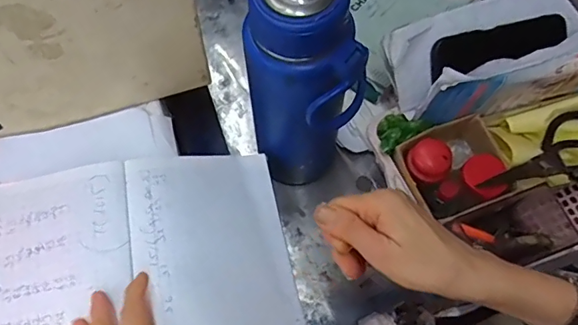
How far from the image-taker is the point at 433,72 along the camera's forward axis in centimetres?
55.9

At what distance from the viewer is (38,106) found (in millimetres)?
485

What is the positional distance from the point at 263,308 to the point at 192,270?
76mm

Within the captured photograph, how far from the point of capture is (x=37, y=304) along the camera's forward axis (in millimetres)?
425

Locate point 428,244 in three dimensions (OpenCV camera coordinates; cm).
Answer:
(10.1, 6.0, 36.2)

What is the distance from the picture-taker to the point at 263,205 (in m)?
0.52

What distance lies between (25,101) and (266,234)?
27.7cm

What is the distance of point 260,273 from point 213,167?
12.2 cm

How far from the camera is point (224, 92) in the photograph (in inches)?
27.26

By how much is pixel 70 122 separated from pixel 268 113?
21.9cm

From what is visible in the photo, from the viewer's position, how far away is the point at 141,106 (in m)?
0.54

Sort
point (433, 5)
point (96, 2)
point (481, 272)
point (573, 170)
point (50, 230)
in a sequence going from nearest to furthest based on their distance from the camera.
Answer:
point (481, 272) → point (96, 2) → point (50, 230) → point (573, 170) → point (433, 5)

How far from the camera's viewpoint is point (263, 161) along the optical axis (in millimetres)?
539

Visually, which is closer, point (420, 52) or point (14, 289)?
point (14, 289)

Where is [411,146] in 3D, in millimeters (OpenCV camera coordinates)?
(134, -18, 549)

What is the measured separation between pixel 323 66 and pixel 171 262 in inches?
8.90

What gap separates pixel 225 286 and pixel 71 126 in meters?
0.24

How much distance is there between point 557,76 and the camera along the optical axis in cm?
51.7

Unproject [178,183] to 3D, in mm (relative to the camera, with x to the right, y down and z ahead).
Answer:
(-114, 22, 491)

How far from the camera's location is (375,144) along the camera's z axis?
56.0 centimetres

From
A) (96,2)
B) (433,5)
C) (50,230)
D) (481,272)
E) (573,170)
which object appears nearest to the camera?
(481,272)

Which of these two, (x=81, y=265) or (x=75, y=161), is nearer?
(x=81, y=265)

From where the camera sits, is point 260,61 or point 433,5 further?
point 433,5
